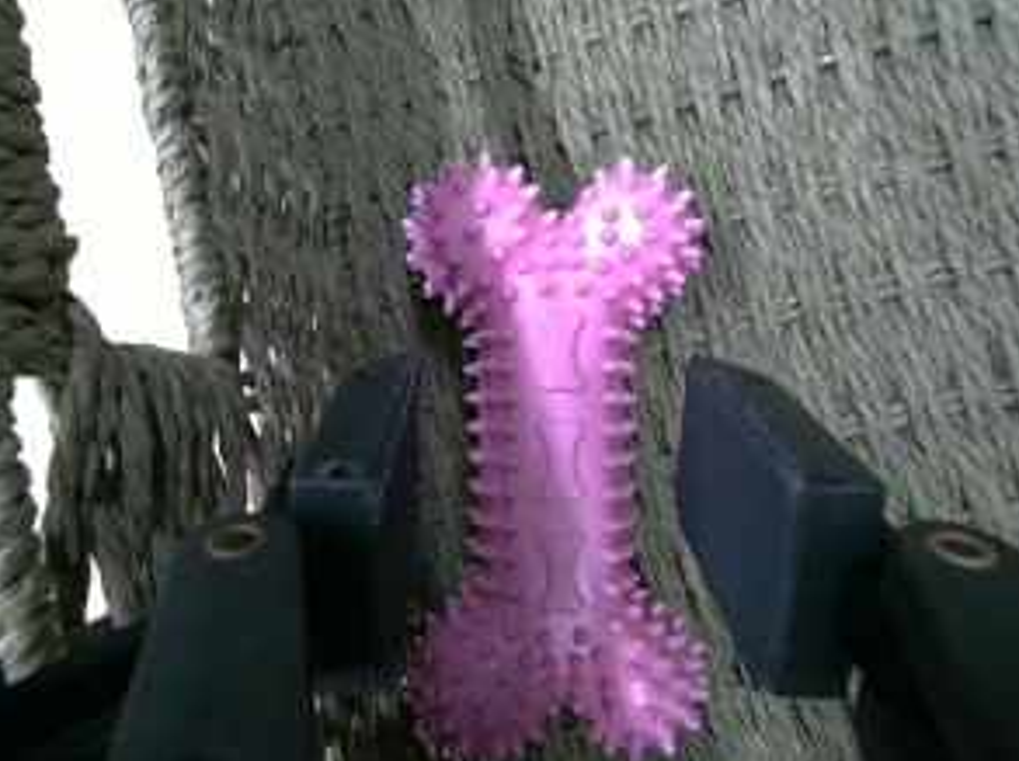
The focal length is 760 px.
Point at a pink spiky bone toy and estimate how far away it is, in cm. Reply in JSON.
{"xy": [551, 637], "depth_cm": 12.7}
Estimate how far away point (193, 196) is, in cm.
11.4
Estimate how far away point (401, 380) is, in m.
0.10
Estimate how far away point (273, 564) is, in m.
0.07
